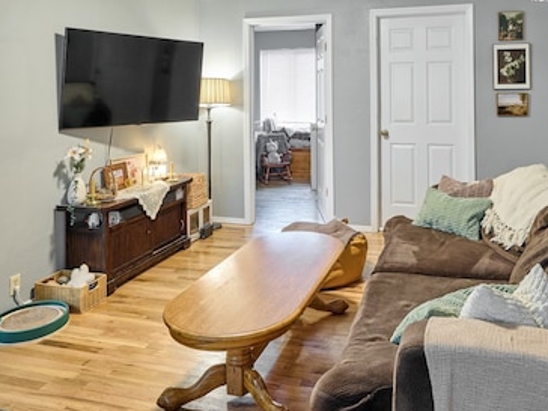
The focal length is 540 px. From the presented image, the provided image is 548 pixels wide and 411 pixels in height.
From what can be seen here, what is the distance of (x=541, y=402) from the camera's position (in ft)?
4.13

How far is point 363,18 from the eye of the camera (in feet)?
16.5

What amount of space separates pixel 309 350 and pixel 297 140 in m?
6.56

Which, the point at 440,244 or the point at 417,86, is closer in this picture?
the point at 440,244

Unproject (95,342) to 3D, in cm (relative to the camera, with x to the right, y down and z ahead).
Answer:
(-98, 75, 310)

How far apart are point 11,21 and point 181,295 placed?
6.95ft

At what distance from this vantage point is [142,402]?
2.48 meters

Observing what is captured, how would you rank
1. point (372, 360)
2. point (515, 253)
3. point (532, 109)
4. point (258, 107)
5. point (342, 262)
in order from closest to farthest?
1. point (372, 360)
2. point (515, 253)
3. point (342, 262)
4. point (532, 109)
5. point (258, 107)

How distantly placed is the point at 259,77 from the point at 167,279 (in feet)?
19.8

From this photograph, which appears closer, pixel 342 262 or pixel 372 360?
pixel 372 360

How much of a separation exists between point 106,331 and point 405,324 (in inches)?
79.2

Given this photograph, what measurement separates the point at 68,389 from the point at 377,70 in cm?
381

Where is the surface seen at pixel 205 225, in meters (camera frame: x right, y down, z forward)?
(-0.68, 0.18, 5.43)

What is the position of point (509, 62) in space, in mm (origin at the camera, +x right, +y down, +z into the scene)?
(2098, -1275, 4700)

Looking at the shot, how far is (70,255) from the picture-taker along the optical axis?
153 inches

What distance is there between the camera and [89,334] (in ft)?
10.5

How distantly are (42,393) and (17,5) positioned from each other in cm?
231

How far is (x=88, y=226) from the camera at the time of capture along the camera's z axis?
379 centimetres

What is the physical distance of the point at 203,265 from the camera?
4.47 metres

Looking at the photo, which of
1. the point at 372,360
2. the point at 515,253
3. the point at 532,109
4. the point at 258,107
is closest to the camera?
the point at 372,360

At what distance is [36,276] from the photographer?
12.0 ft

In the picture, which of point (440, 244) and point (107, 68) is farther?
point (107, 68)

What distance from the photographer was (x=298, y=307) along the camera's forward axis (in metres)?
2.35
